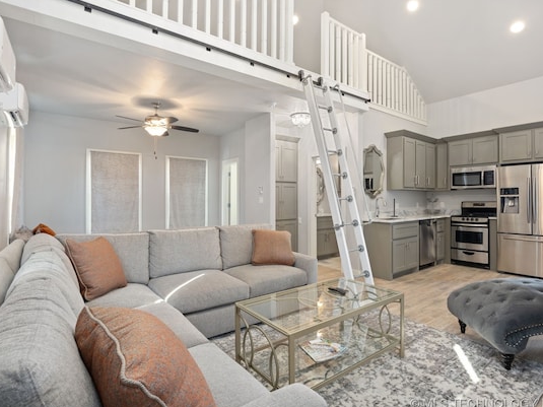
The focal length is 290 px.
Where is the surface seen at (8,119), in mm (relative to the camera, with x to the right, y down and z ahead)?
(-2144, -688, 2365)

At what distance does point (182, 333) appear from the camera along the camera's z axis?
1.64 m

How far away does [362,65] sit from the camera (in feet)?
14.8

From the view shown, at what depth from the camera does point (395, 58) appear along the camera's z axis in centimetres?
564

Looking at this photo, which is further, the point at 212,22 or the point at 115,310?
the point at 212,22

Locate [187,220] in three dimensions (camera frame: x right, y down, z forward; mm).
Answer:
(-1835, 373, 6358)

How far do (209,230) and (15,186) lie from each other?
7.84 feet

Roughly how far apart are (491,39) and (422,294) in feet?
14.0

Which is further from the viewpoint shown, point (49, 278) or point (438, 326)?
point (438, 326)

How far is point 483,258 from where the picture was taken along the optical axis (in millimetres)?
4911

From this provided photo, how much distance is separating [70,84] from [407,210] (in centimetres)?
582

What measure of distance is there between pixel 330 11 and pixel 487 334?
5792mm

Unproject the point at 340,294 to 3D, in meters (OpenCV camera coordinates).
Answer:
(0.55, 0.72, 2.32)

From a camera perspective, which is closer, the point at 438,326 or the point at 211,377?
the point at 211,377

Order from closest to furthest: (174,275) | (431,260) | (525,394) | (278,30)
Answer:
(525,394)
(174,275)
(278,30)
(431,260)

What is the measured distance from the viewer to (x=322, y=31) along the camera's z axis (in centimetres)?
397

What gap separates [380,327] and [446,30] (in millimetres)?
4971

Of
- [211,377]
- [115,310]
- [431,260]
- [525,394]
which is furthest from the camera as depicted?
[431,260]

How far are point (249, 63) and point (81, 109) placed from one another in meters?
3.18

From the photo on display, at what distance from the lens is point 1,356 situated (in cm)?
60

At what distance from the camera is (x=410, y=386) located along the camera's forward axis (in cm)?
190

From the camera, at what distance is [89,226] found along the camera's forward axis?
5266 mm

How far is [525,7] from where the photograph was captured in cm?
418
